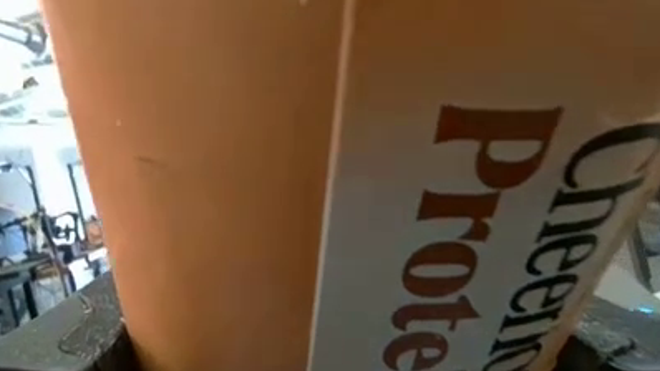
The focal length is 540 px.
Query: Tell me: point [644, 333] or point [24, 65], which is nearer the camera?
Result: Point [644, 333]
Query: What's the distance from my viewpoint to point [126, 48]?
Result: 4.5 centimeters
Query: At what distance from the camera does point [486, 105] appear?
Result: 4.6 centimeters
